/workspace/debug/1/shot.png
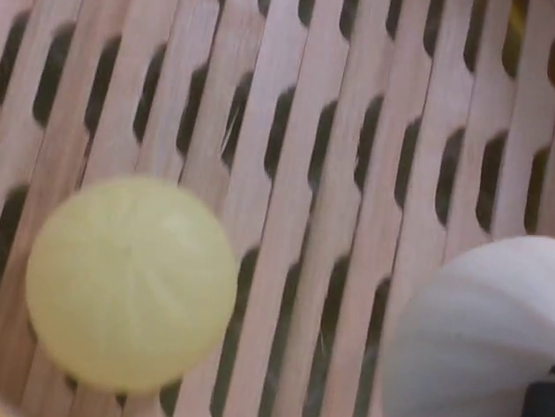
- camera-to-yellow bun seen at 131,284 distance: 20.0 centimetres
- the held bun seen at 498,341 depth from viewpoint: 10.6 centimetres
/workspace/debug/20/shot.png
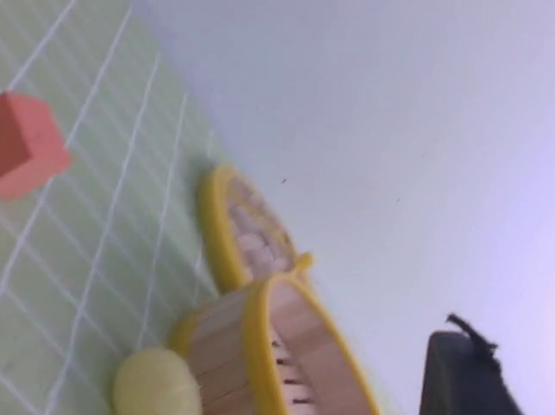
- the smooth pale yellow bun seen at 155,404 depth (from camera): 36.9 centimetres
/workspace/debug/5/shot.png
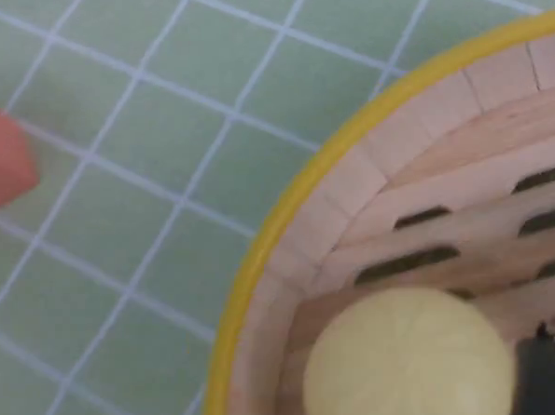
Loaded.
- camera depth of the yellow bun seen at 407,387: 21.8 centimetres
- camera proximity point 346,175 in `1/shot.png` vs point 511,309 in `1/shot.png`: point 511,309 in `1/shot.png`
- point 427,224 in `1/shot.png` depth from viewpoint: 24.7 centimetres
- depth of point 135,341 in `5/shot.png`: 32.6 centimetres
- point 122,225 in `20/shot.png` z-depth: 48.6 centimetres
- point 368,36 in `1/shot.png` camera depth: 26.0 centimetres
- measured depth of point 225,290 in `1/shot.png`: 21.5 centimetres
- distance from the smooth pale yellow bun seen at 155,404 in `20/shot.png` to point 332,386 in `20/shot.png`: 25.3 centimetres
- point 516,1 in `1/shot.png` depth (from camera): 26.8 centimetres
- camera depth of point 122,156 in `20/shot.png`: 53.9 centimetres
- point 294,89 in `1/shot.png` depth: 25.4 centimetres
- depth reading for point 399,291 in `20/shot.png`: 91.3 centimetres
